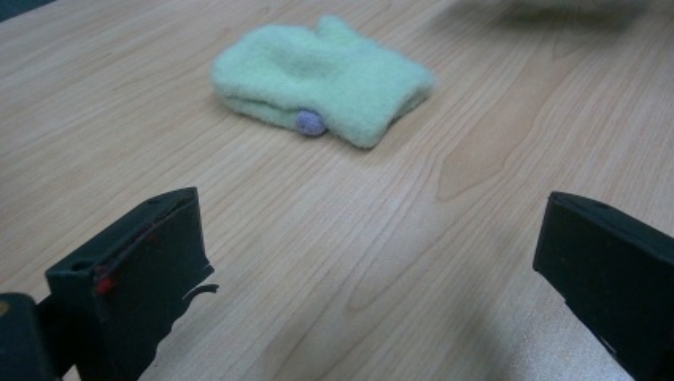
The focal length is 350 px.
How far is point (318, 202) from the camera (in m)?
0.150
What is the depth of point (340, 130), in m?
0.166
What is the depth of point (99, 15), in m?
0.333
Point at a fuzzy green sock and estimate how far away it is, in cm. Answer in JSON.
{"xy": [317, 80], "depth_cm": 18.0}
